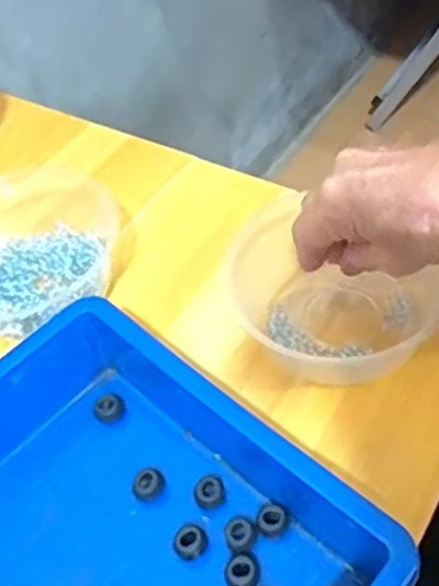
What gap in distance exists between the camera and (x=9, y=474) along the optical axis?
1.444ft

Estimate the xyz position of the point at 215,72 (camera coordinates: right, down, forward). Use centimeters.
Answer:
(-0.5, -35.5, 109.7)

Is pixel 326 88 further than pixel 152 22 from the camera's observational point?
Yes

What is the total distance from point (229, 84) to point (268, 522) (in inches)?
35.25

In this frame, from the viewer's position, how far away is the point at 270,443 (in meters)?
0.350

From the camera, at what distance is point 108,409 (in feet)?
1.433

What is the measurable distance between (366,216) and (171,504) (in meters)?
0.197

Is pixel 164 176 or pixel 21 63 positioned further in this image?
pixel 21 63

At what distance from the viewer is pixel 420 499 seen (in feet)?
1.272

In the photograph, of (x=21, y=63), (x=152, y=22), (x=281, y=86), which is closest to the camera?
(x=21, y=63)

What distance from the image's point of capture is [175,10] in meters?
0.985

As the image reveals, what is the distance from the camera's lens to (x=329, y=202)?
372 millimetres

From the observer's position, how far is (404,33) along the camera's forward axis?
1.493 metres

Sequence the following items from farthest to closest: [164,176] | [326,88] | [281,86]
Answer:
[326,88] → [281,86] → [164,176]

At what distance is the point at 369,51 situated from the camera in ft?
4.944

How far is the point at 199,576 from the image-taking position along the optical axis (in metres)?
0.379

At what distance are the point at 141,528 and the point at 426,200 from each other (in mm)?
240

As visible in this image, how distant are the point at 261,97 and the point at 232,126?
11.3 cm

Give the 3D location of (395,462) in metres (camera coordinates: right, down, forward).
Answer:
(0.103, 0.098, 0.398)

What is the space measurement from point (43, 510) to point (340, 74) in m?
1.339

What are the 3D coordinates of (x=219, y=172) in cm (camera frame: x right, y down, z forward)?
(0.0, -10.0, 56.7)

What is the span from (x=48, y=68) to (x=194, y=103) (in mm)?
295

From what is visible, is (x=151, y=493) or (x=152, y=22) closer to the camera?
(x=151, y=493)
